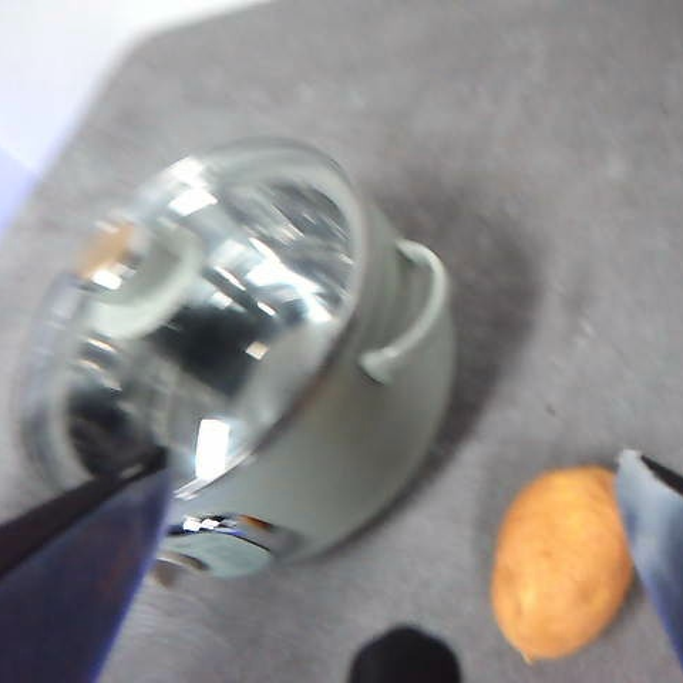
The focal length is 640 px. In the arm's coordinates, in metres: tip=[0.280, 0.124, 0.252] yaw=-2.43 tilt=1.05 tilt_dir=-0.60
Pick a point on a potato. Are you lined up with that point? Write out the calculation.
Potato: at (562, 562)
Going straight down, the gripper lands at: (573, 641)
Offset right in the picture ≈ 0.004 m
Offset up in the picture ≈ 0.027 m
Picture right, in the arm's axes = (cos(yaw), sin(yaw)) = (cos(-2.43), sin(-2.43)) = (-0.757, -0.653)
Picture up, in the arm's axes = (-sin(yaw), cos(yaw)) = (0.653, -0.757)
Move = offset right × picture right + offset up × picture up = 0.004 × (-0.757, -0.653) + 0.027 × (0.653, -0.757) = (0.015, -0.023) m
New position = tip + move = (0.280, 0.124) + (0.015, -0.023) = (0.295, 0.101) m
Distance to move = √(0.015² + (-0.023)²) = 0.027 m
Lined up (within 0.02 m)? 0.027 ≥ 0.02, so no
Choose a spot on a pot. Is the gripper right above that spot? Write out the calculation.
Pot: at (329, 456)
Going straight down, the gripper lands at: (573, 641)
Offset right in the picture ≈ -0.095 m
Offset up in the picture ≈ 0.079 m
Picture right, in the arm's axes = (cos(yaw), sin(yaw)) = (cos(-2.43), sin(-2.43)) = (-0.757, -0.653)
Picture up, in the arm's axes = (-sin(yaw), cos(yaw)) = (0.653, -0.757)
Move = offset right × picture right + offset up × picture up = -0.095 × (-0.757, -0.653) + 0.079 × (0.653, -0.757) = (0.124, 0.002) m
New position = tip + move = (0.280, 0.124) + (0.124, 0.002) = (0.404, 0.126) m
Distance to move = √(0.124² + 0.002²) = 0.124 m
Lined up (within 0.02 m)? 0.124 ≥ 0.02, so no
